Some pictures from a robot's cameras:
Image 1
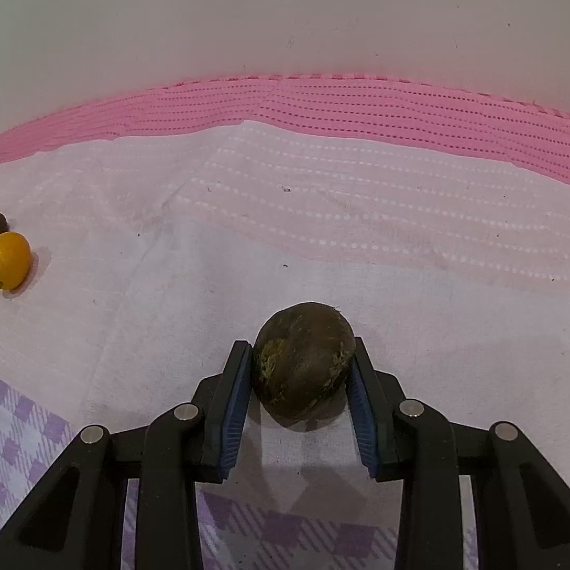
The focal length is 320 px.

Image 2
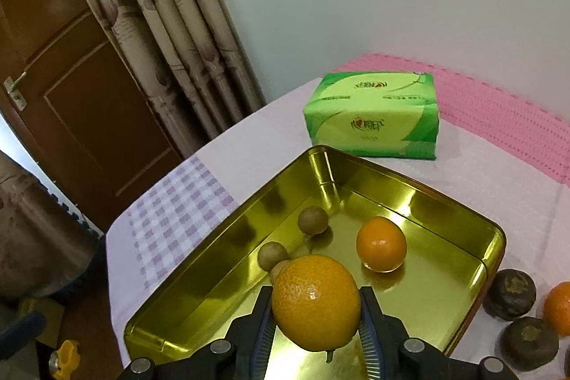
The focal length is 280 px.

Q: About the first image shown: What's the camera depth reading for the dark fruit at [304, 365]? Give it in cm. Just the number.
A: 9.6
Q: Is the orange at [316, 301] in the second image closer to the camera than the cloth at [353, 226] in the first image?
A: yes
